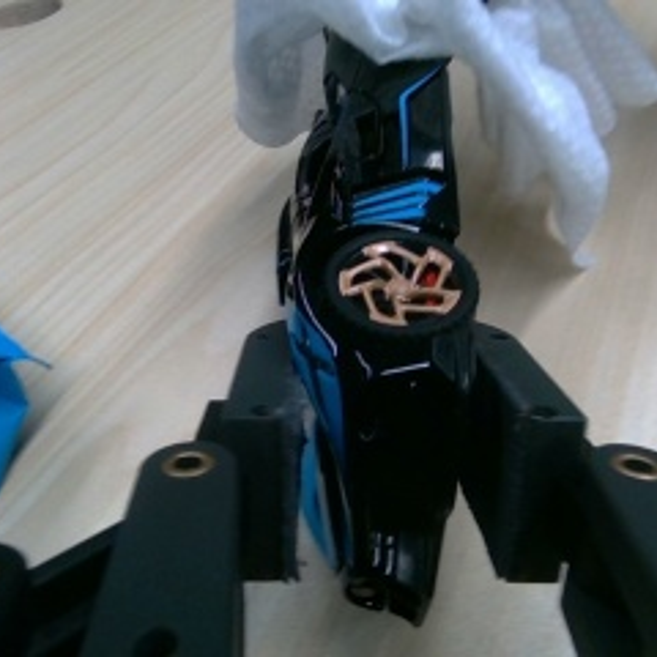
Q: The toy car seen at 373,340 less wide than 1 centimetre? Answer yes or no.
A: no
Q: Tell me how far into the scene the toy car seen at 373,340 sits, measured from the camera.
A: It's roughly 3.1 inches from the lens.
